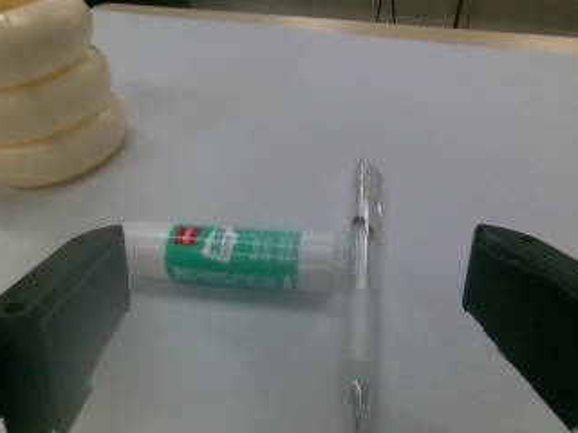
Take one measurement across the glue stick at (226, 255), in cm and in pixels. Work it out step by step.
Physical span ≈ 2.5 cm
Edges: (224, 286), (228, 228)
Span in pixels = √((228 − 224)² + (286 − 228)²) = 58 px
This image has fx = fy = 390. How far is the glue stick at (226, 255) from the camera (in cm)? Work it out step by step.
Depth = focal length × physical span / span in pixels = 390 × 2.5 / 58 = 16.8 cm
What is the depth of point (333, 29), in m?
0.463
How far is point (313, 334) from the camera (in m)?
0.155
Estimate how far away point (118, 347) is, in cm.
16.0
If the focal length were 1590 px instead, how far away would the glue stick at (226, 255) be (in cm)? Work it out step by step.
Depth = focal length × physical span / span in pixels = 1590 × 2.5 / 58 = 68.5 cm
